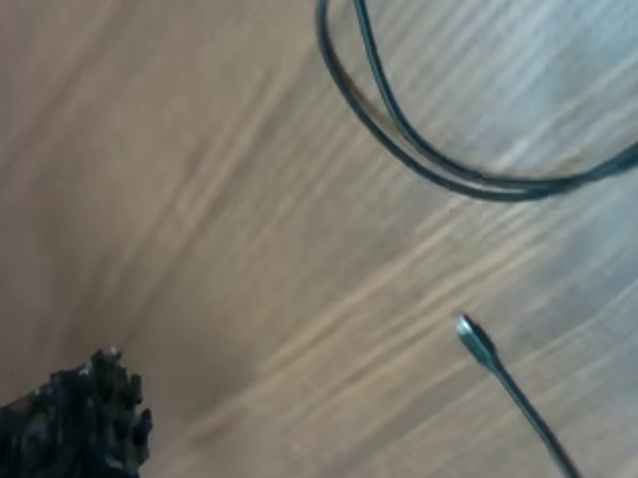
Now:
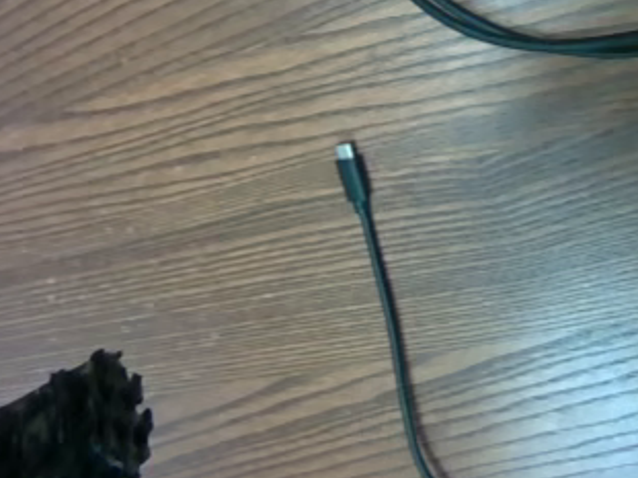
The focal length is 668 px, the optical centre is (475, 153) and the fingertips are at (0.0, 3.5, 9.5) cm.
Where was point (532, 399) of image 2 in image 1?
out of view
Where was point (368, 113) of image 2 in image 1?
[467, 289]
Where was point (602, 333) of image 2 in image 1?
out of view
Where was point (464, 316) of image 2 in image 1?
[617, 429]
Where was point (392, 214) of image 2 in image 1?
[521, 362]
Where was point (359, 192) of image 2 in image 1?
[487, 355]
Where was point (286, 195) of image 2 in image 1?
[432, 380]
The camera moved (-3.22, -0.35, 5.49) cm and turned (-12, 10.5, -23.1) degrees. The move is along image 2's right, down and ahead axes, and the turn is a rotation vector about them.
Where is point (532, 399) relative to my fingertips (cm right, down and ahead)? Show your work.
In image 1: out of view, so can't triangulate
Depth by eye ≈ 32.1 cm
Right of the camera = (x − centre x) × depth / focal length = (532 − 475) × 32.1 / 668 = 2.7 cm
Down from the camera = (y − centre y) × depth / focal length = (399 − 153) × 32.1 / 668 = 11.8 cm
From the fingertips = (right, down, depth) − fingertips = (2.7, 11.8, 32.1) − (0.0, 3.5, 9.5) = (2.7, 8.3, 22.6) cm
Is that point where the fingertips would close? no
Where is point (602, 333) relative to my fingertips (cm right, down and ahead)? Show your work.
In image 1: out of view, so can't triangulate
Depth by eye ≈ 30.4 cm
Right of the camera = (x − centre x) × depth / focal length = (602 − 475) × 30.4 / 668 = 5.8 cm
Down from the camera = (y − centre y) × depth / focal length = (333 − 153) × 30.4 / 668 = 8.2 cm
From the fingertips = (right, down, depth) − fingertips = (5.8, 8.2, 30.4) − (0.0, 3.5, 9.5) = (5.8, 4.7, 20.9) cm
Is that point where the fingertips would close? no
